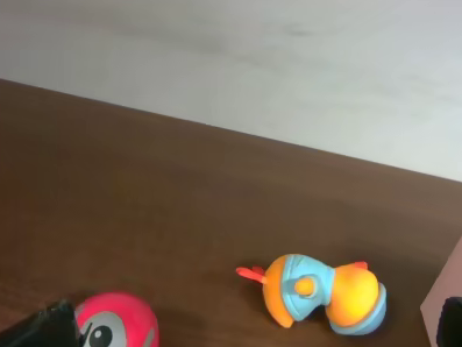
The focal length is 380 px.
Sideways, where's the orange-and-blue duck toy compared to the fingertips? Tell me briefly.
Just about 3.1 cm to the right.

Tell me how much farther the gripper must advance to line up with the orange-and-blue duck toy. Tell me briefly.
I'd say 15.0 cm.

